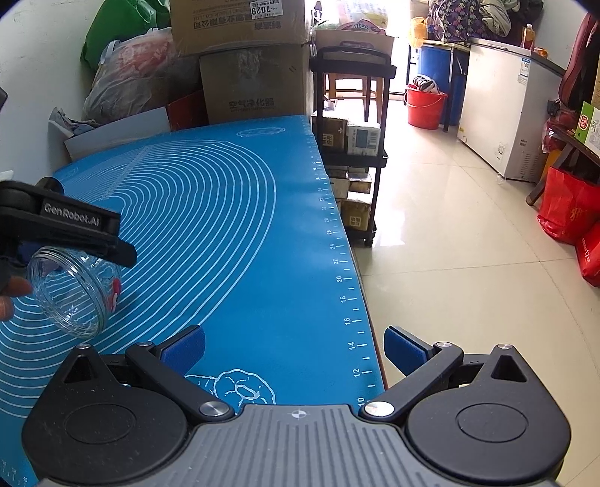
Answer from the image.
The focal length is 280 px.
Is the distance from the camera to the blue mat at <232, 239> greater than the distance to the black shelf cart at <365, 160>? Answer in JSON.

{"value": false}

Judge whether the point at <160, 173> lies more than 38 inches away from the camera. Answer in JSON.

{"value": false}

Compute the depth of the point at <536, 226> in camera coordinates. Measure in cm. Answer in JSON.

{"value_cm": 102.0}

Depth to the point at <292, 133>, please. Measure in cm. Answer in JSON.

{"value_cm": 47.7}

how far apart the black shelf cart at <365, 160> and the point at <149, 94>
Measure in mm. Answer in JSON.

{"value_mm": 597}

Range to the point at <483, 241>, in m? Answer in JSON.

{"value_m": 0.961}

